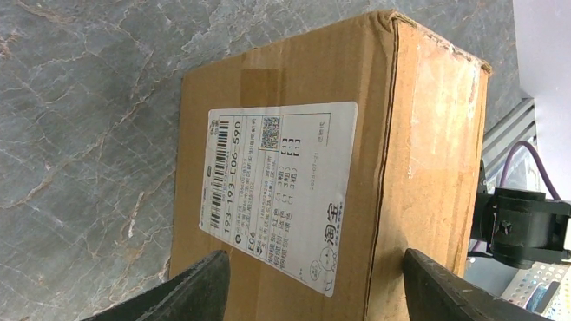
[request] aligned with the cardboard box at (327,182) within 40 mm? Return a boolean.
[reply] true
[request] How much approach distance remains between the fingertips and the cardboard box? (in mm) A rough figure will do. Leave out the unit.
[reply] 21
